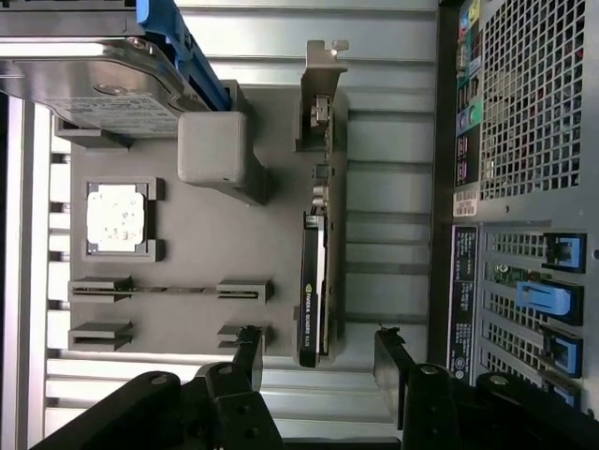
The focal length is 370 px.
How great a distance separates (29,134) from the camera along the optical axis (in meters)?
0.295

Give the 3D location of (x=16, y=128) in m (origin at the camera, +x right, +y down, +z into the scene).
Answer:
(-0.229, -0.082, 0.295)

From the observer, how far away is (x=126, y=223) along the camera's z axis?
10.71 inches

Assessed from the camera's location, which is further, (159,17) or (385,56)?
(385,56)

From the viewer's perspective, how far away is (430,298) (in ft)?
0.890

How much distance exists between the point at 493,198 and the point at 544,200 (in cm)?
4.6

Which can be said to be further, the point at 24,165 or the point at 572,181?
the point at 24,165

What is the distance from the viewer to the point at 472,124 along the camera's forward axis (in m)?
0.242

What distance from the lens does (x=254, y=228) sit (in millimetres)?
285

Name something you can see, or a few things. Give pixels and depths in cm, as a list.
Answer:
- hard drive [94, 83]: 17.1 cm
- square chip [117, 215]: 27.2 cm
- metal bracket [323, 65]: 16.4 cm

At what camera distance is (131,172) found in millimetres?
286

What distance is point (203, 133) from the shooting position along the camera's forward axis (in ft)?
0.477

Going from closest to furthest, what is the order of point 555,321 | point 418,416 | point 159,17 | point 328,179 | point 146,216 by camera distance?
point 418,416 → point 159,17 → point 555,321 → point 328,179 → point 146,216

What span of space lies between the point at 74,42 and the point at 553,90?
19.9 cm

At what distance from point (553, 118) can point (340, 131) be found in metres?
0.149

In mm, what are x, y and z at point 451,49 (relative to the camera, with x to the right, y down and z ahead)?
(111, -131, 266)

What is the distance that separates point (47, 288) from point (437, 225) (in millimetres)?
312

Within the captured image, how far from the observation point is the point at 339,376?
0.290 metres
